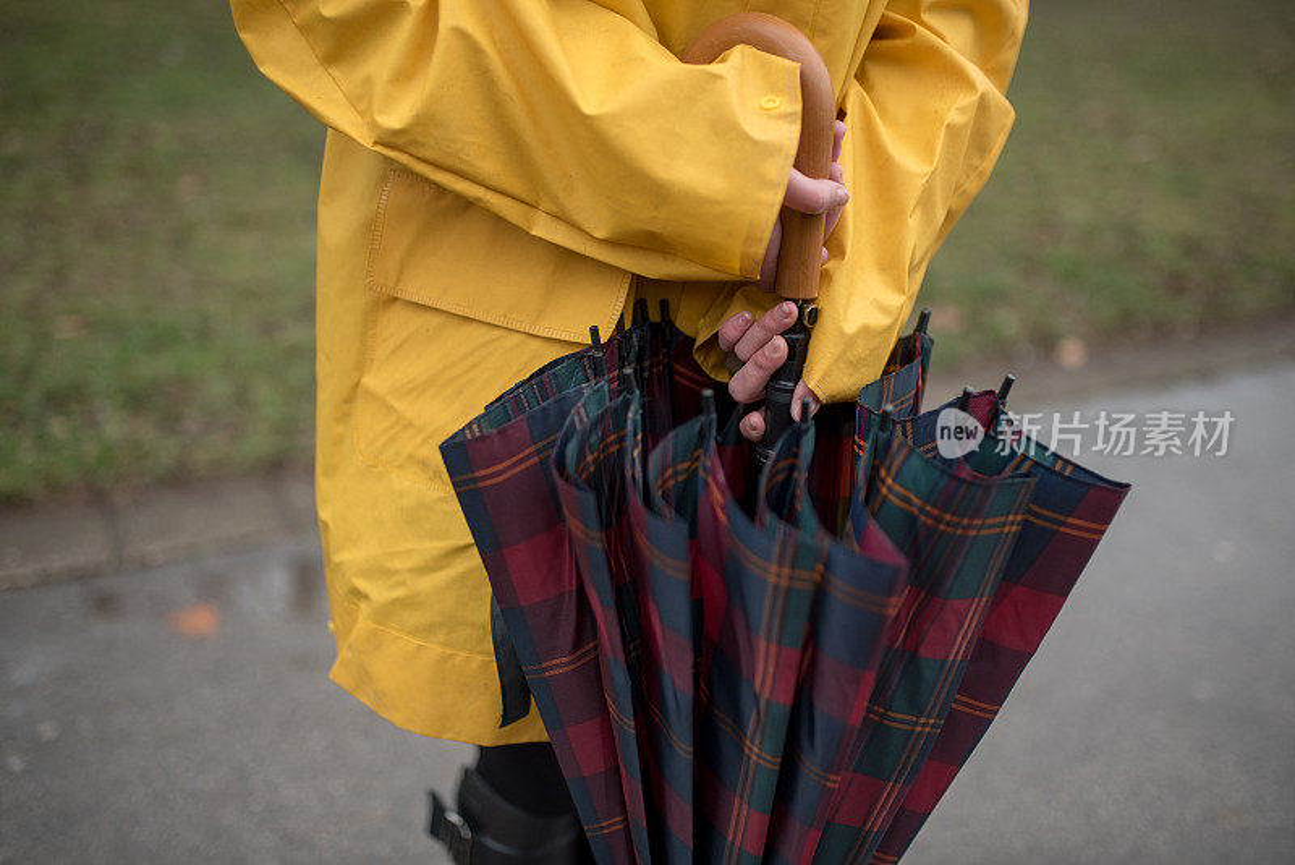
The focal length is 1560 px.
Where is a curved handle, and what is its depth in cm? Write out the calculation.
Location: (810, 128)
Edge pixels: (758, 12), (816, 294)
Size in pixels = √((816 − 758)² + (294 − 12)²) = 288 px
Actual size ≈ 16.0 cm
Depth = focal length × actual size ÷ size in pixels = 1560 × 16.0 ÷ 288 = 86.7 cm
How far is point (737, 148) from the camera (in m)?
0.831
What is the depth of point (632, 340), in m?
0.940
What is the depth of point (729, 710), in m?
0.853
